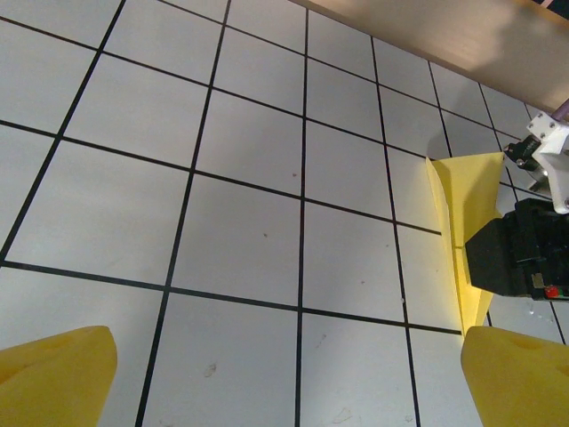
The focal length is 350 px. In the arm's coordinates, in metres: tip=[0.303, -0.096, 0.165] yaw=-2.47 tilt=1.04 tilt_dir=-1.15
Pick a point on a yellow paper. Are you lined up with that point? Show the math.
Yellow paper: pixel (465, 182)
Going straight down, the gripper lands at: (189, 386)
Gap right in the image: about 0.247 m
Gap up in the image: about 0.193 m
Image right, in the arm's axes = (cos(yaw), sin(yaw)) = (cos(-2.47), sin(-2.47)) = (-0.783, -0.622)
Image up, in the arm's axes = (-sin(yaw), cos(yaw)) = (0.622, -0.783)
Move = gap right * image right + gap up * image up = 0.247 * (-0.783, -0.622) + 0.193 * (0.622, -0.783) = (-0.073, -0.305) m
Target = tip + move = (0.303, -0.096) + (-0.073, -0.305) = (0.230, -0.401) m
Length of the move = sqrt((-0.073)^2 + (-0.305)^2) = 0.314 m
Lined up (within 0.02 m)? 0.314 >= 0.02, so no
